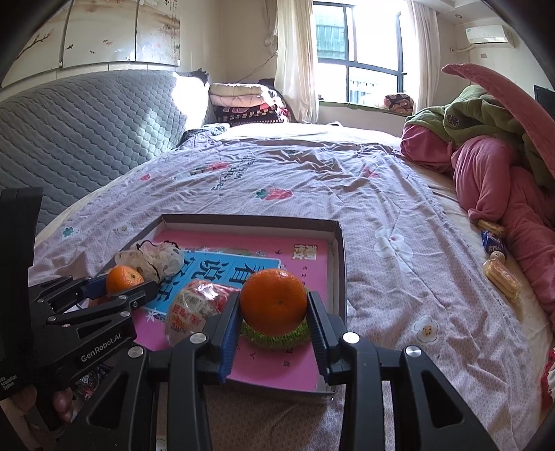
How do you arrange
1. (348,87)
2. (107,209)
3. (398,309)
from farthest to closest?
(348,87), (107,209), (398,309)

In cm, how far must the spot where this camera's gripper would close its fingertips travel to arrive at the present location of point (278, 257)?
14.4

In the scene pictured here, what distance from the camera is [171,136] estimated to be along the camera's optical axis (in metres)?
1.069

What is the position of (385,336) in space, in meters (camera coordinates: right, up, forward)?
(0.105, -0.089, 0.169)

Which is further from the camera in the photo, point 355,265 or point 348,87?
point 348,87

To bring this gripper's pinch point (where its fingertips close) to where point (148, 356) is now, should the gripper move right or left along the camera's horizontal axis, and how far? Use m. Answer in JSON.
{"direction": "left", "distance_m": 0.052}

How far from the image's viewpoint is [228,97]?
1.509 m

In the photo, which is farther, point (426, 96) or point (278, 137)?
point (426, 96)

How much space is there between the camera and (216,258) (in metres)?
0.277

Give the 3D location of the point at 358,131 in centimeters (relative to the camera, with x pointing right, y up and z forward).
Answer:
(54.2, 72.5, 117.6)

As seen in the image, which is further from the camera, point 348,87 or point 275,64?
point 348,87

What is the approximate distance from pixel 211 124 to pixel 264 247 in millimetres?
1514

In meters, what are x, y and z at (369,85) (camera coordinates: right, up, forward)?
(1.473, 2.473, 2.414)

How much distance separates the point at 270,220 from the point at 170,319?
201mm

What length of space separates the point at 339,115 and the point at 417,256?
2.643 metres

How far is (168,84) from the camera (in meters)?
0.972

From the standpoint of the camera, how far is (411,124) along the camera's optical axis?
0.693 m

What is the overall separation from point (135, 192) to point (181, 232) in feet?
0.983

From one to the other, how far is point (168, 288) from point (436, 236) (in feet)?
1.356

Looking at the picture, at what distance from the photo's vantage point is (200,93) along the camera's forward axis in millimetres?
1317

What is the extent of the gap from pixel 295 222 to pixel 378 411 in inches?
10.65

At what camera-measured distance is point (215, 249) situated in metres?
0.295

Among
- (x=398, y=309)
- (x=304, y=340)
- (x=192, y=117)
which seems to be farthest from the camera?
(x=192, y=117)

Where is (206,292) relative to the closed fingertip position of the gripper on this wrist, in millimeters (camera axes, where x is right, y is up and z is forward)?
(-56, -3, 33)

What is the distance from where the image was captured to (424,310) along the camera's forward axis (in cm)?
18.6

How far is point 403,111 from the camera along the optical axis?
2.008 meters

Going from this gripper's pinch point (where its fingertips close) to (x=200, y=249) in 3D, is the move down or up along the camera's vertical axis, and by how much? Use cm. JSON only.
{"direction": "up", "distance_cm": 2.6}
